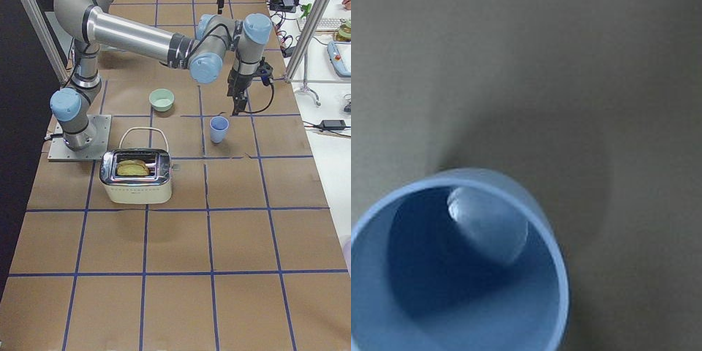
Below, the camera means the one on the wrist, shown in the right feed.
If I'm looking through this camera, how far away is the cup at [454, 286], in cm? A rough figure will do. 31 centimeters
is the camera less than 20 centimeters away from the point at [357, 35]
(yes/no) No
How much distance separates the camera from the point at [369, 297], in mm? 253 millimeters
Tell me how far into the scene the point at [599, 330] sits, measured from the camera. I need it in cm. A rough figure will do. 33 centimeters
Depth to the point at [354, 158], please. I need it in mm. 320 millimeters
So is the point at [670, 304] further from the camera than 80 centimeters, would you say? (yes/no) No
